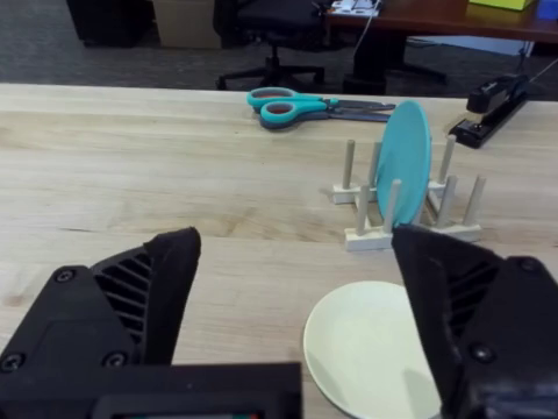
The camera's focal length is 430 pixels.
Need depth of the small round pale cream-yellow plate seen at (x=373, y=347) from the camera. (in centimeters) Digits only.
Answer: 30.8
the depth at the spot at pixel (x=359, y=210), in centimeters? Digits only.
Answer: 38.1
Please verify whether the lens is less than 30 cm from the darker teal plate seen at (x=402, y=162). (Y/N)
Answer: N
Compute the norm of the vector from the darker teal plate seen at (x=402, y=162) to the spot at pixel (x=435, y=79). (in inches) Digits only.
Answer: 99.3
